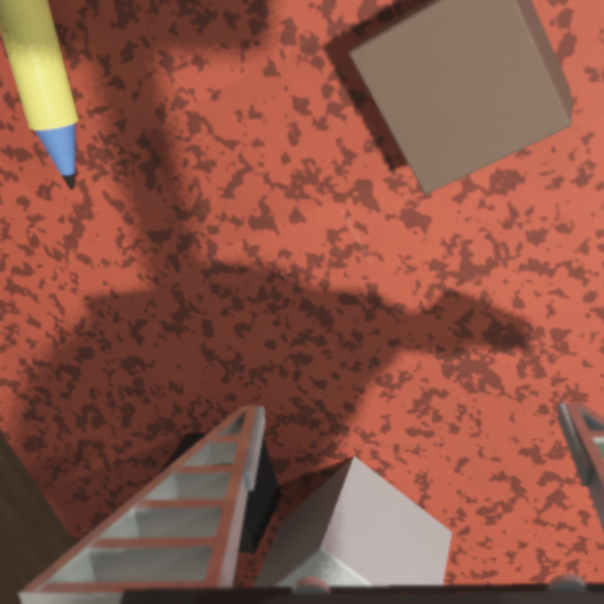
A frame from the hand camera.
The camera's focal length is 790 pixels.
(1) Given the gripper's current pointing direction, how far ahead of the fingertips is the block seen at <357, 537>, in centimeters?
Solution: 6.2
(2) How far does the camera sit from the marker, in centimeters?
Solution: 22.0
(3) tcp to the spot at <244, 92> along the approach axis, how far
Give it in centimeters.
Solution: 10.1
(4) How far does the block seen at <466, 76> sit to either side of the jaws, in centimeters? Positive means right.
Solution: 1.4
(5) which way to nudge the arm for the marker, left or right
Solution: left
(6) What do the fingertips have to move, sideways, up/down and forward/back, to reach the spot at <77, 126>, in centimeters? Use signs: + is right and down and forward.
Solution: [-9.6, -2.9, 11.3]
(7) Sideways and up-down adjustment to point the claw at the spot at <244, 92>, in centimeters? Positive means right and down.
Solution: [-4.3, -4.2]
